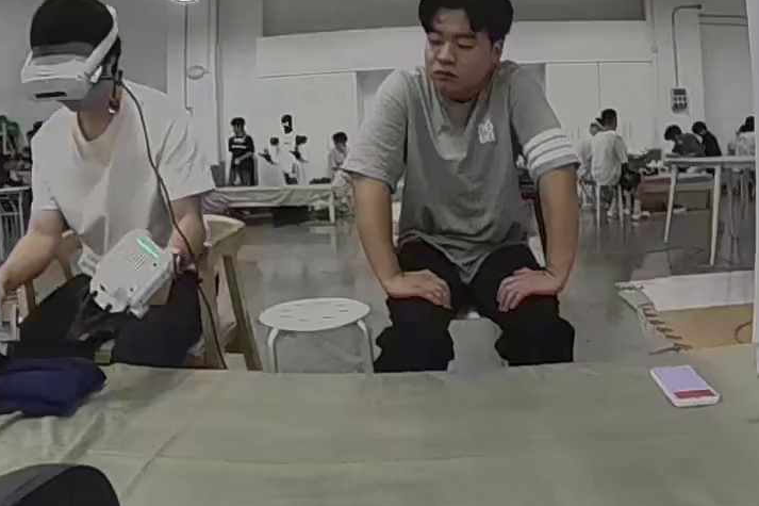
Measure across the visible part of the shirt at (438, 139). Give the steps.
Actual size ≈ 42.5 cm
Opposite edges: (376, 96), (521, 196)
Size in pixels = √((521 - 376)² + (196 - 96)²) = 176 px
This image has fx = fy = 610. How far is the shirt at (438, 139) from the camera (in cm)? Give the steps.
Depth = focal length · actual size / size in pixels = 610 · 42.5 / 176 = 147.3 cm
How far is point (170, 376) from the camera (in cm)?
100.0
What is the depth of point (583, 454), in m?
0.718
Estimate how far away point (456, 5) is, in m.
1.289
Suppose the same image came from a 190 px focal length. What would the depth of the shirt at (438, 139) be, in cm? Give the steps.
Depth = focal length · actual size / size in pixels = 190 · 42.5 / 176 = 45.9 cm
